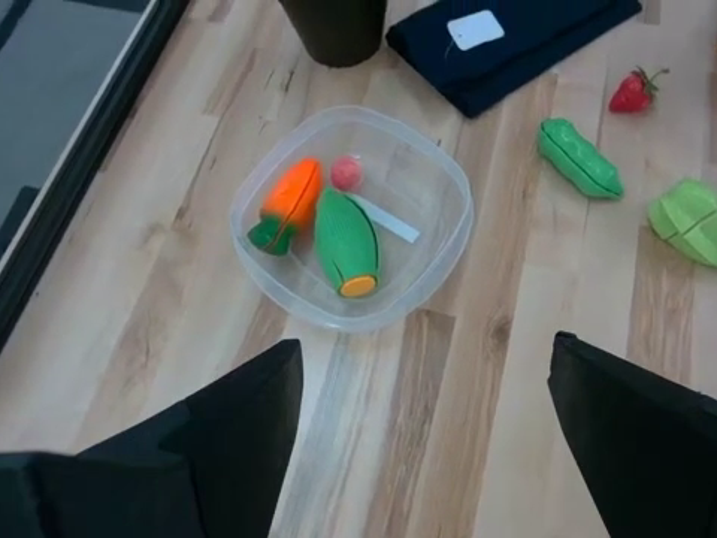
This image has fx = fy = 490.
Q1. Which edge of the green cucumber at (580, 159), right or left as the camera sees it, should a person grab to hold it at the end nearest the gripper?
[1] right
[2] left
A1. 2

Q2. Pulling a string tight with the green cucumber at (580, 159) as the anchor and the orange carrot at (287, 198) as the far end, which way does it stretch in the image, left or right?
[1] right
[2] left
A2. 2

